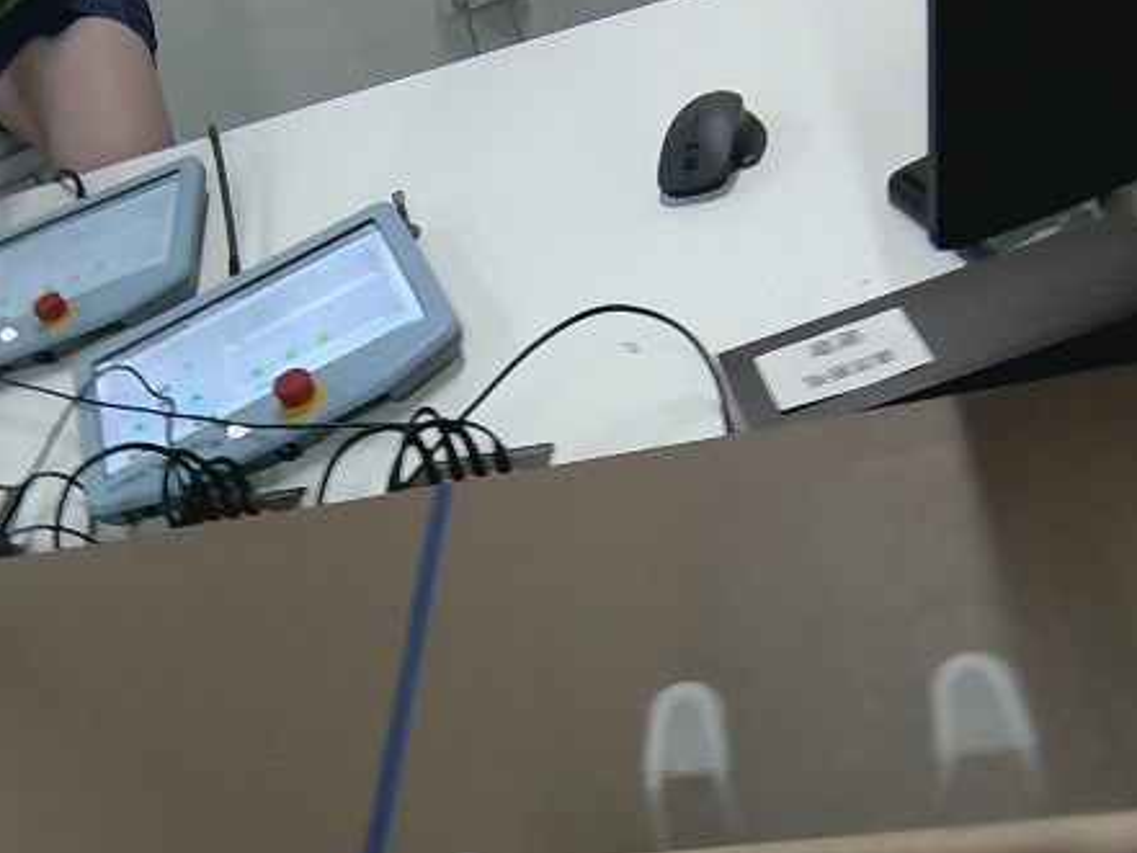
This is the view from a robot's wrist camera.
What gripper opening do I need for the mouse (metres)? Reply in plain English.
That'd be about 0.08 m.

Give the depth of the mouse relative to the camera. Use metres. Reply in plain English.
The depth is 0.87 m.

